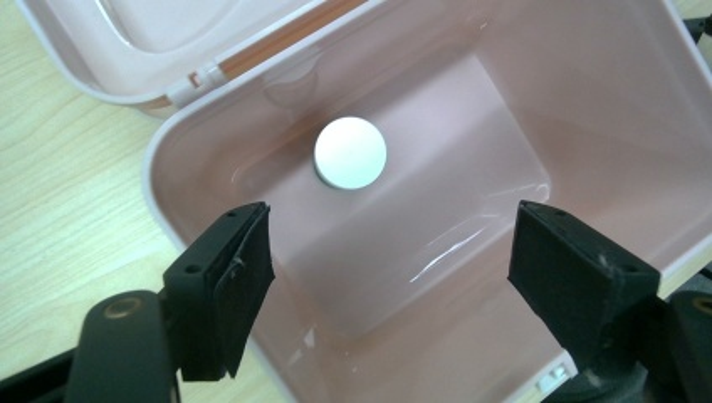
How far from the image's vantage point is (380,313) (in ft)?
0.857

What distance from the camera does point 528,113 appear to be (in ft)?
0.855

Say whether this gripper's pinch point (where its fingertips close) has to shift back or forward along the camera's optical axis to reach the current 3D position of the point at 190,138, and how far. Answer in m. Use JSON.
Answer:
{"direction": "forward", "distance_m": 0.027}

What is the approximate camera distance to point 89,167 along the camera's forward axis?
232mm

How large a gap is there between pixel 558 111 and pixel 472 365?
0.170 m

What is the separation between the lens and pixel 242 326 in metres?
0.081

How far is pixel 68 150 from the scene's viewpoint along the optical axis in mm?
230

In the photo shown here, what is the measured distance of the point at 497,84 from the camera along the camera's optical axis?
268 millimetres

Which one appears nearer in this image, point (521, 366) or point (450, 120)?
point (521, 366)

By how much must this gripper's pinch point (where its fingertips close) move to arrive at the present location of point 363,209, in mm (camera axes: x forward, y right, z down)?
(145, -4, -2)

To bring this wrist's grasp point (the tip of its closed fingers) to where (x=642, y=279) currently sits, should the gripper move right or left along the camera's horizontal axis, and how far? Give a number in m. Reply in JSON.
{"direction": "right", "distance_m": 0.043}

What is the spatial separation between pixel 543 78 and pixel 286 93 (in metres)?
0.169

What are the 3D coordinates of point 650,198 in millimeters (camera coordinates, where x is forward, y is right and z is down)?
(197, 160, -2)

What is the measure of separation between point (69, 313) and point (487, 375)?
9.91 inches

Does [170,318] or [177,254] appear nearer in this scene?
[170,318]

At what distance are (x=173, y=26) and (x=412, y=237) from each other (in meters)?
0.190

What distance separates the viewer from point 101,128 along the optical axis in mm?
233

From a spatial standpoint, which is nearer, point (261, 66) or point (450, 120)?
point (261, 66)

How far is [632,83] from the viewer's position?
0.617 ft

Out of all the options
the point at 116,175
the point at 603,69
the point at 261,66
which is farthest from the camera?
the point at 116,175

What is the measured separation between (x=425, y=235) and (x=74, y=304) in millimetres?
237

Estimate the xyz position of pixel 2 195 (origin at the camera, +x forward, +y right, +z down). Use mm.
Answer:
(225, -219, -4)

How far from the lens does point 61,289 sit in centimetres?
23.0

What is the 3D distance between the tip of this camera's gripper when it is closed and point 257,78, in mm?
69

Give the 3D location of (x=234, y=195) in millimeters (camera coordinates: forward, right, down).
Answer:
(244, -82, -4)

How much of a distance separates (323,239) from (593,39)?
197 millimetres

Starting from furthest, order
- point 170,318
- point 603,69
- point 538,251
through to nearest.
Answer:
point 603,69, point 538,251, point 170,318
